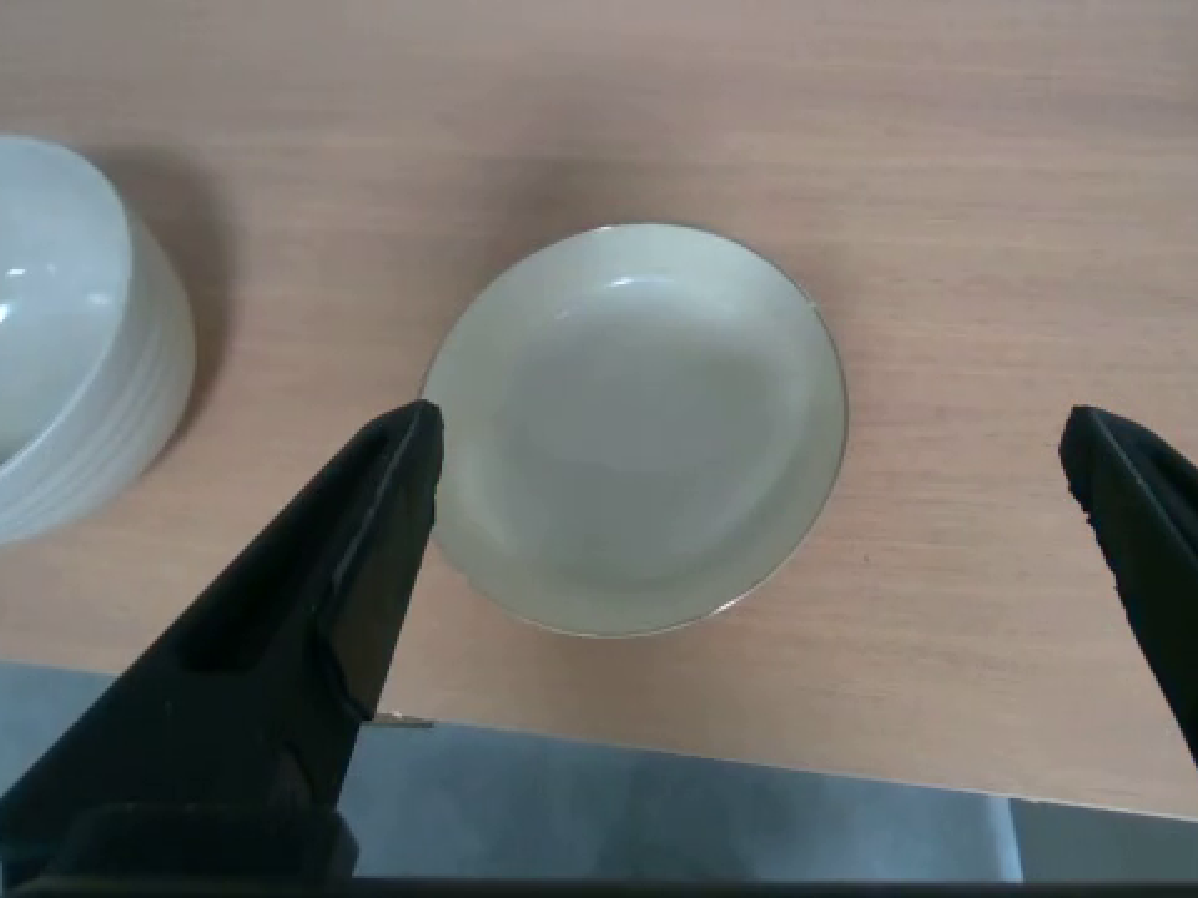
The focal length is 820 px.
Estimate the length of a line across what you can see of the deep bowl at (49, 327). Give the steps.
True span ~ 14.6 cm
Edge pixels: (49, 143), (49, 530)
Span in pixels = 530 - 143 = 387 px
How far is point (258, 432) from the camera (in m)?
0.346
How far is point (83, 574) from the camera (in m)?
0.341
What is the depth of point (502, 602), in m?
0.272
